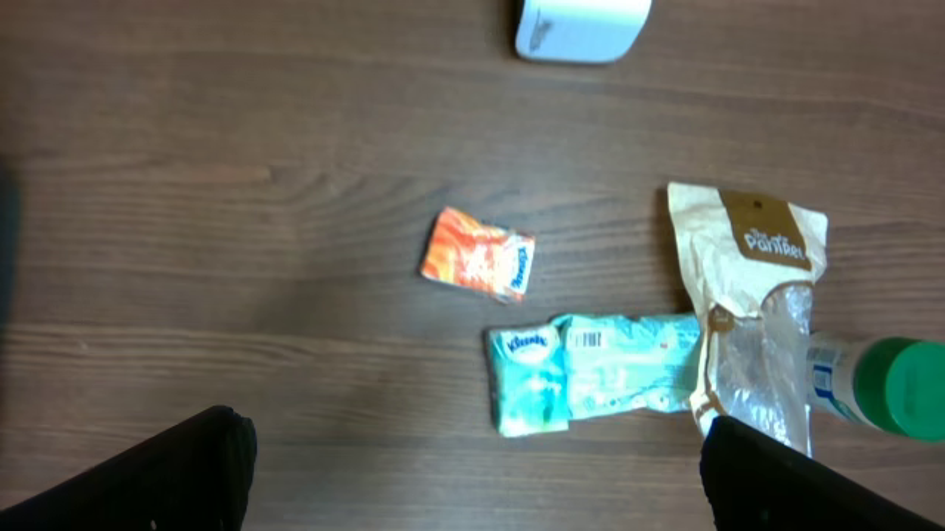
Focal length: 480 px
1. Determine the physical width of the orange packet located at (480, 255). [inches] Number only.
1.8
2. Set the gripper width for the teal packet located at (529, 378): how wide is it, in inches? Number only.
2.0
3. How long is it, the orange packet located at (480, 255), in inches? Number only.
2.9
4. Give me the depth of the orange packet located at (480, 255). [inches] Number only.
13.3
